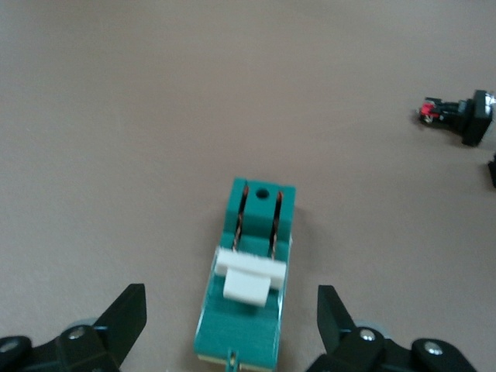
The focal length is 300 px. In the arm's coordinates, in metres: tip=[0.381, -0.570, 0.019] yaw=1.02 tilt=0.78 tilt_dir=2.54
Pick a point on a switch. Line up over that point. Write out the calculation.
Switch: pixel (249, 311)
Going straight down, the gripper lands at: (231, 302)
Error right in the image ≈ 0.010 m
Error up in the image ≈ -0.005 m
Image right, in the arm's axes = (cos(yaw), sin(yaw)) = (cos(1.02), sin(1.02)) = (0.523, 0.852)
Image up, in the arm's axes = (-sin(yaw), cos(yaw)) = (-0.852, 0.523)
Move = error right · image right + error up · image up = 0.010 · (0.523, 0.852) + (-0.005) · (-0.852, 0.523) = (0.009, 0.006) m
Goal = tip + move = (0.381, -0.570) + (0.009, 0.006) = (0.390, -0.564) m
Distance to move = √(0.009² + 0.006²) = 0.011 m
Lined up before moving (within 0.02 m)? 0.011 < 0.02, so yes
